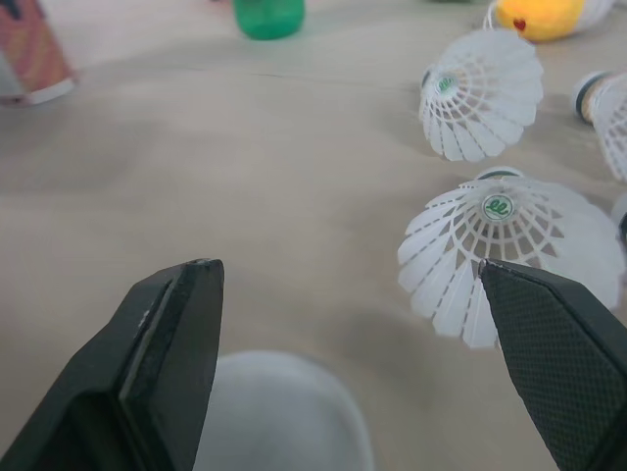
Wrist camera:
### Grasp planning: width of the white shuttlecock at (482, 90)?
Around 5.9 cm.

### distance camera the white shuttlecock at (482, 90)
Around 19.6 cm.

